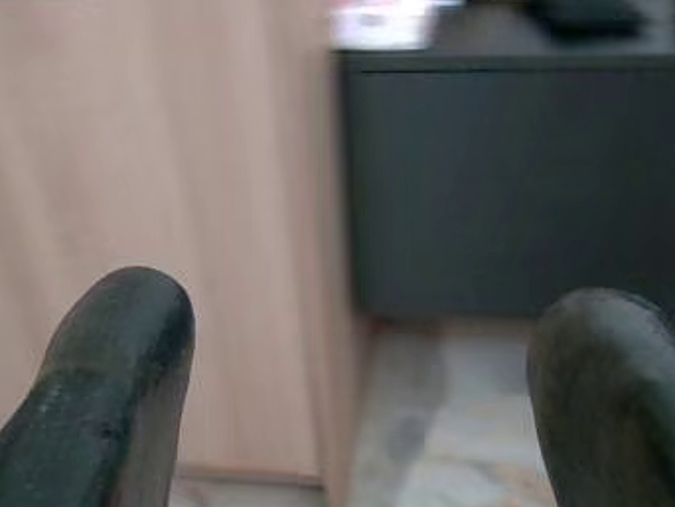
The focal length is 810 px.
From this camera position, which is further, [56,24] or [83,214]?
[83,214]

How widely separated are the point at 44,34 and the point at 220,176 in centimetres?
19.5

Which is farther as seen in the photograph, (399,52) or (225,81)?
(399,52)

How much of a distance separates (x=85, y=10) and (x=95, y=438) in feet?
2.206

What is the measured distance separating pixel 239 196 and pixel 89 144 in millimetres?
150

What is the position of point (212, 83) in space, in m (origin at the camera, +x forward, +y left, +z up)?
(0.692, 0.110, 0.146)

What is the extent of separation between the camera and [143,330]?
0.086 metres

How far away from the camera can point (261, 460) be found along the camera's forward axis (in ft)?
3.151

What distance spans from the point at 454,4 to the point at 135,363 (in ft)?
3.147

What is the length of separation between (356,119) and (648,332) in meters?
0.808

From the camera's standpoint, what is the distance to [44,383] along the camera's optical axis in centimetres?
7.2

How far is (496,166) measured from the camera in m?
0.893

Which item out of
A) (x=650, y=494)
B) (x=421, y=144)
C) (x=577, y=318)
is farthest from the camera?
(x=421, y=144)

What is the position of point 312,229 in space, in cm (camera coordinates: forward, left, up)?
(78.5, 2.6, 2.2)

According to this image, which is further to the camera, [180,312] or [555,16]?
[555,16]

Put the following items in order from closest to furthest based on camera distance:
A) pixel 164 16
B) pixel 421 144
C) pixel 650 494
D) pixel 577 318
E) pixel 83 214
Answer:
pixel 650 494, pixel 577 318, pixel 164 16, pixel 83 214, pixel 421 144

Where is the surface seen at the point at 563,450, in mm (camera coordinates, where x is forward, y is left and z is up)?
(96, -27, -24)

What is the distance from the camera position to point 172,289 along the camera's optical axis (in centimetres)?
10.2

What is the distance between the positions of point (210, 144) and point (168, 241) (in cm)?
12.4

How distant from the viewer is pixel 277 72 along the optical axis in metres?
0.678

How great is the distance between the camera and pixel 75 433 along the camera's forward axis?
0.064m

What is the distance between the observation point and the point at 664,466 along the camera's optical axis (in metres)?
0.069

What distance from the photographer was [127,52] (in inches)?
27.02
